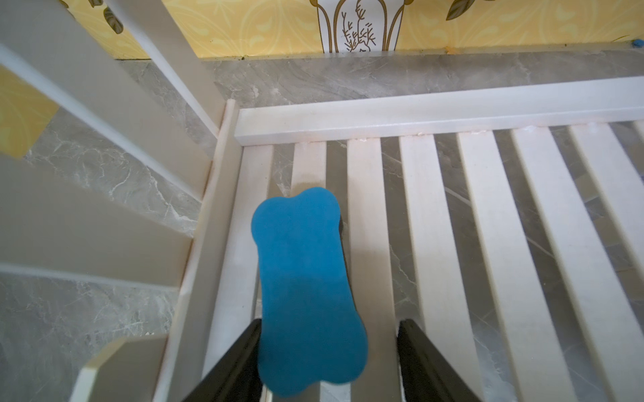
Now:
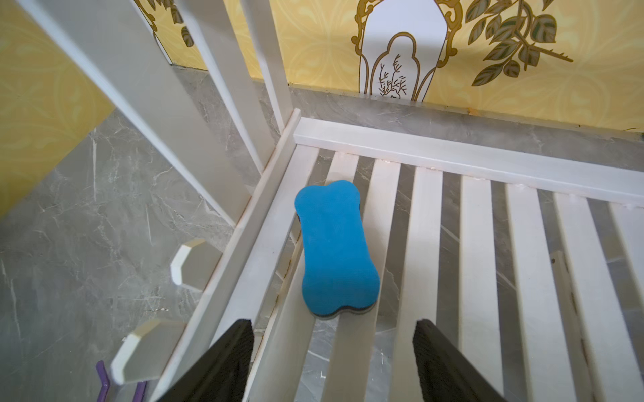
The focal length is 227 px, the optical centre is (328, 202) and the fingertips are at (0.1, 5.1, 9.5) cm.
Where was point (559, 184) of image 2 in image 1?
[572, 114]
